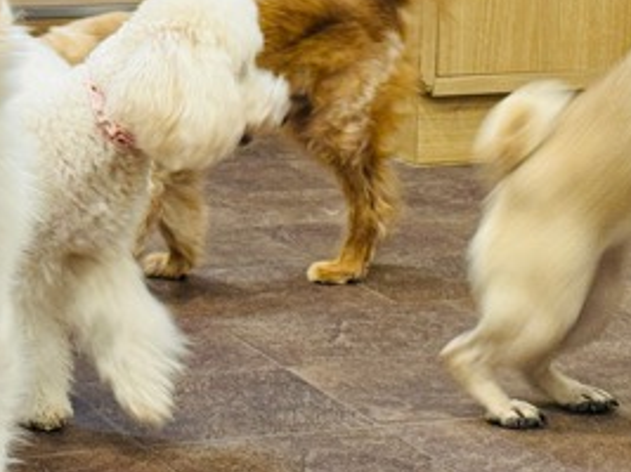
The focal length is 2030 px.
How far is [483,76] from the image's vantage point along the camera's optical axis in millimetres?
4806

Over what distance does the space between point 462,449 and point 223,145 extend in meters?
0.53

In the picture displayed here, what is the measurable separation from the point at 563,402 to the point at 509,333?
239 mm

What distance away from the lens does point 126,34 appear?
2845 millimetres

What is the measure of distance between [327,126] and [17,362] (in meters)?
1.39

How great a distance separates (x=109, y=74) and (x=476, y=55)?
2061 millimetres

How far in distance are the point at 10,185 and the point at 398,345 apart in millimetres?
1123

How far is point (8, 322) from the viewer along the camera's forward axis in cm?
241

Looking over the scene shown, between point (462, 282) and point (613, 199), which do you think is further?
point (462, 282)

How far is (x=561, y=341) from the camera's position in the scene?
286cm

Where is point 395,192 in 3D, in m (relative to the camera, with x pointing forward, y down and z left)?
(3.81, -0.08, -0.15)

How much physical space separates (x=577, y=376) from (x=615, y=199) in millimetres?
544

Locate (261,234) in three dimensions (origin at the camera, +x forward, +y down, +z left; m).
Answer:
(4.13, 0.00, 0.11)

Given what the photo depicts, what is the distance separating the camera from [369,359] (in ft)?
10.8

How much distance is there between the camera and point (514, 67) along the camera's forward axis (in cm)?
484

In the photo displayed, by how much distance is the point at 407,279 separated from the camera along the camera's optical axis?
379cm

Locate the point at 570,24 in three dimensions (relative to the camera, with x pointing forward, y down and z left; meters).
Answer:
(4.88, -0.51, -0.61)

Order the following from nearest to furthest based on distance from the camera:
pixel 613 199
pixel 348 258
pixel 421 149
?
pixel 613 199 < pixel 348 258 < pixel 421 149

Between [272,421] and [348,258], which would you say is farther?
[348,258]

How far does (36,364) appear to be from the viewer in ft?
9.40

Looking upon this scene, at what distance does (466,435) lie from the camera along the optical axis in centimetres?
289

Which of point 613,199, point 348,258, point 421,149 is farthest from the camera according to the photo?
point 421,149

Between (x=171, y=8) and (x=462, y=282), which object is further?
(x=462, y=282)
